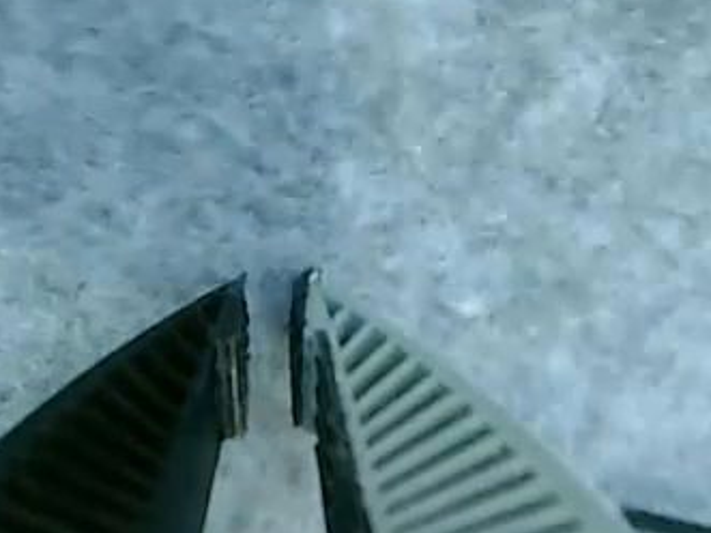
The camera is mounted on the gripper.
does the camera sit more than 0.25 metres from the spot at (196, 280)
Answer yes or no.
No
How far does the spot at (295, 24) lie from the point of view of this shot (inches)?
5.0 inches
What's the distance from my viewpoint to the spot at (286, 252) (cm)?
13.9 centimetres
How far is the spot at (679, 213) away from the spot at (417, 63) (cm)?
4.3 centimetres
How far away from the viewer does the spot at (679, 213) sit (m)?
0.139 metres
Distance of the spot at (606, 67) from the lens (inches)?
5.1 inches
